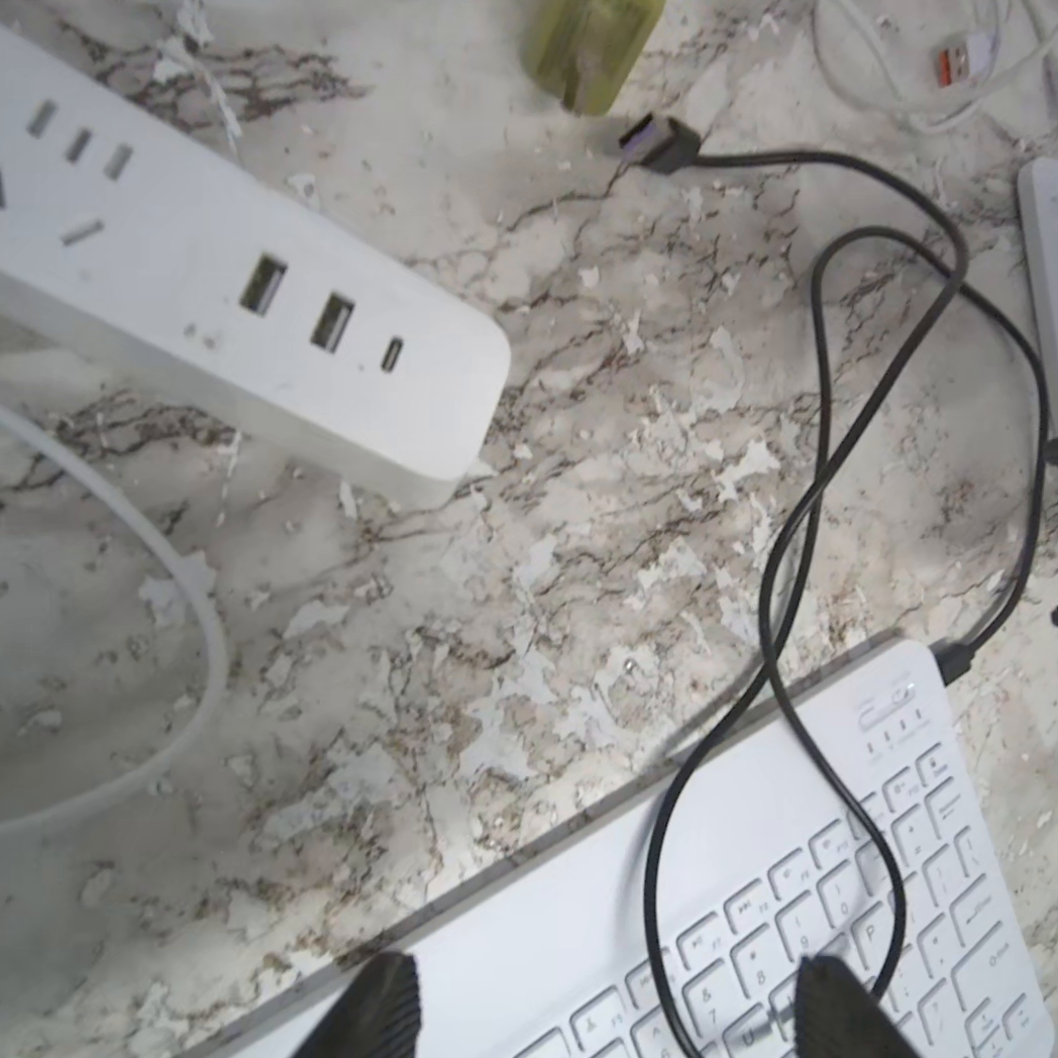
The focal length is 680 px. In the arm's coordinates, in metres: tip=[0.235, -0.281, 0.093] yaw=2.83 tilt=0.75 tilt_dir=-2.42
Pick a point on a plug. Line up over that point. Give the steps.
Plug: pixel (954, 662)
Going straight down, the gripper lands at: (456, 862)
Gap right in the image: about 0.175 m
Gap up in the image: about 0.051 m
Image right, in the arm's axes = (cos(yaw), sin(yaw)) = (cos(2.83), sin(2.83)) = (-0.952, 0.307)
Image up, in the arm's axes = (-sin(yaw), cos(yaw)) = (-0.307, -0.952)
Move = gap right * image right + gap up * image up = 0.175 * (-0.952, 0.307) + 0.051 * (-0.307, -0.952) = (-0.182, 0.005) m
Goal = tip + move = (0.235, -0.281) + (-0.182, 0.005) = (0.053, -0.276) m
Distance to move = sqrt((-0.182)^2 + 0.005^2) = 0.182 m
Lined up already (within 0.02 m)? 0.182 >= 0.02, so no
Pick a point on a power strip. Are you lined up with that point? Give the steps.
Power strip: pixel (95, 240)
Going straight down, the gripper lands at: (456, 862)
Gap right in the image: about -0.080 m
Gap up in the image: about 0.118 m
Image right, in the arm's axes = (cos(yaw), sin(yaw)) = (cos(2.83), sin(2.83)) = (-0.952, 0.307)
Image up, in the arm's axes = (-sin(yaw), cos(yaw)) = (-0.307, -0.952)
Move = gap right * image right + gap up * image up = -0.080 * (-0.952, 0.307) + 0.118 * (-0.307, -0.952) = (0.040, -0.137) m
Goal = tip + move = (0.235, -0.281) + (0.040, -0.137) = (0.275, -0.418) m
Distance to move = sqrt(0.040^2 + (-0.137)^2) = 0.143 m
Lined up (within 0.02 m)? 0.143 >= 0.02, so no
